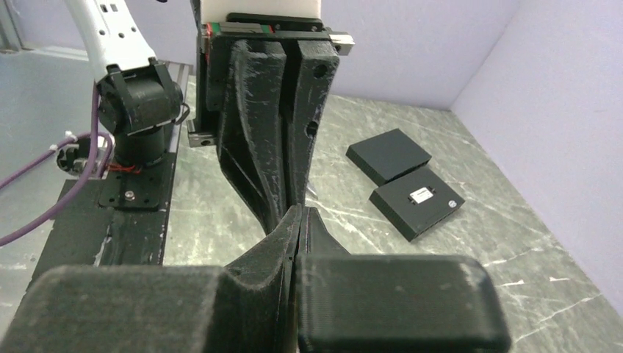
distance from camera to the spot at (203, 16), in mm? Around 141 mm
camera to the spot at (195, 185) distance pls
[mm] Around 471 mm
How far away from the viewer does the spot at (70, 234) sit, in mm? Around 365 mm
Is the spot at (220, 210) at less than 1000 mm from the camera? Yes
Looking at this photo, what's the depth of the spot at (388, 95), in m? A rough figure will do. Around 0.85 m
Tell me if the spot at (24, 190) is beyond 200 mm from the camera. Yes
